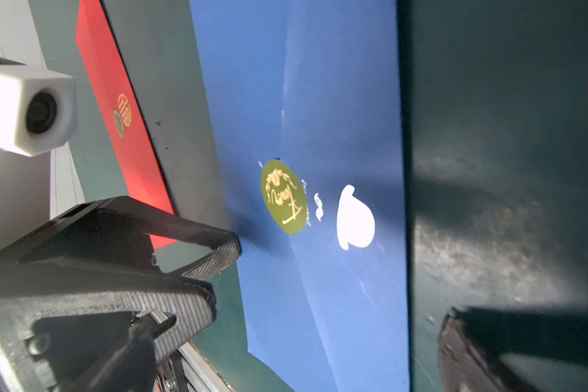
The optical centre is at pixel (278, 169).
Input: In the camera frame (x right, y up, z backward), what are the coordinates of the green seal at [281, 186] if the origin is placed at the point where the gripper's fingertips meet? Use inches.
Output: -0.2, 1.6, -1.6
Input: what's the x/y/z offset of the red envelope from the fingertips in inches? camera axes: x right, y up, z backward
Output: -6.6, 5.4, -7.3
